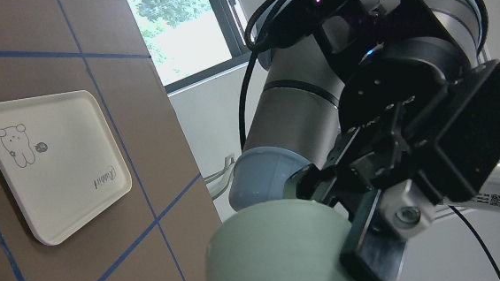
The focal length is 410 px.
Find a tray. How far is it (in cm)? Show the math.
Location: (52, 146)
Endpoints: (29, 98), (90, 219)
Size in pixels = sqrt((90 - 29)^2 + (219 - 98)^2) = 136 px
Real size ≈ 22.6 cm
Depth = focal length * real size / size in pixels = 410 * 22.6 / 136 = 68.1 cm
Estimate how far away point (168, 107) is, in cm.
127.0
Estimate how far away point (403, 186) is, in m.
0.153
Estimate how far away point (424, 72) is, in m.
0.226
